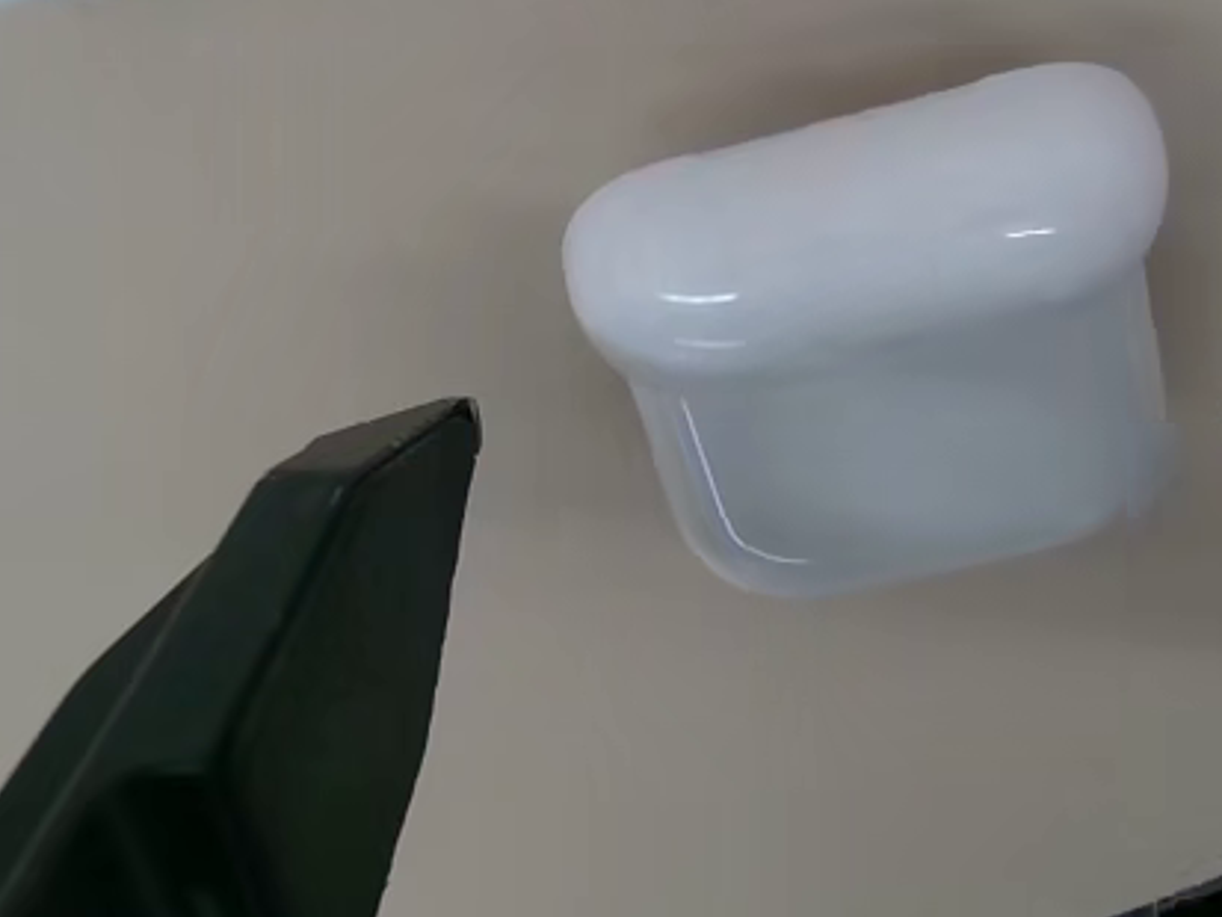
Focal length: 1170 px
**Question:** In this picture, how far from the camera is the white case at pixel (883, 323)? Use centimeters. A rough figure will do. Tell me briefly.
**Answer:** 10 cm from the camera.

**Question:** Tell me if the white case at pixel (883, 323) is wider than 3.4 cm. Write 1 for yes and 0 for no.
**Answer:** 1

